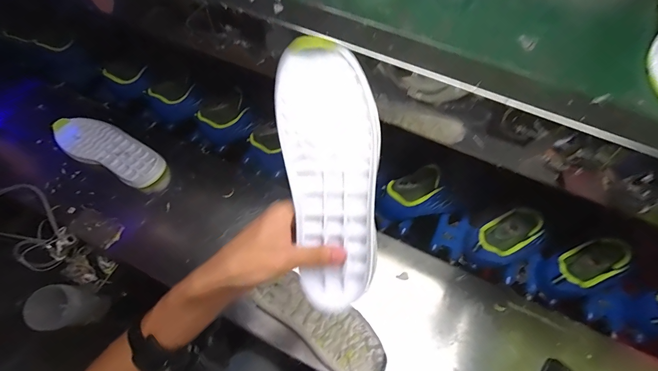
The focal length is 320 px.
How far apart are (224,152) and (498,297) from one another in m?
0.597

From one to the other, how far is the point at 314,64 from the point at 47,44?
2.708 feet

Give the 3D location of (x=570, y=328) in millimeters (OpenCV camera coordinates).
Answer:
(388, 230, 512)

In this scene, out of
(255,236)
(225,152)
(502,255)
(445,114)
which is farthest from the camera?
(225,152)

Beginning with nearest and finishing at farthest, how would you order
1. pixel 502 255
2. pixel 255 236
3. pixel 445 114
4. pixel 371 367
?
pixel 255 236
pixel 371 367
pixel 502 255
pixel 445 114

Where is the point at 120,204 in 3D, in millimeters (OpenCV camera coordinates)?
(-388, 35, 596)

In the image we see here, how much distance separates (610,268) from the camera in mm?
511

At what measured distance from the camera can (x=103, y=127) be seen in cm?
66.7

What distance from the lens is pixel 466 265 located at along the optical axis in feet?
1.961

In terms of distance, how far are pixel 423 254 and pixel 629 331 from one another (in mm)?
379

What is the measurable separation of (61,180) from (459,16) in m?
0.735

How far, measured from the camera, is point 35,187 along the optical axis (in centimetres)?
60.5

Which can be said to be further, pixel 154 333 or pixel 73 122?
pixel 73 122

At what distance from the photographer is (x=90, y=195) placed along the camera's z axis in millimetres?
603

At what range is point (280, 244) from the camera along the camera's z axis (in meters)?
0.292

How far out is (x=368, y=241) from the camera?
30.7 centimetres

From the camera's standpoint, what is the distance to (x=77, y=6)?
673 millimetres

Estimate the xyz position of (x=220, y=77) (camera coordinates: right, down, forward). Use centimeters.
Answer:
(-22.9, -22.8, 67.6)

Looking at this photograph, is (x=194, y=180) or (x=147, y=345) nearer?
(x=147, y=345)

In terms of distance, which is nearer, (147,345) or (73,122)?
(147,345)

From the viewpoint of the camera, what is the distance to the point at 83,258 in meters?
0.598

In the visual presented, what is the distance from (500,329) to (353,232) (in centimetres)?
37.0

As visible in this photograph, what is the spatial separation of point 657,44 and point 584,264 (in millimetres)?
325
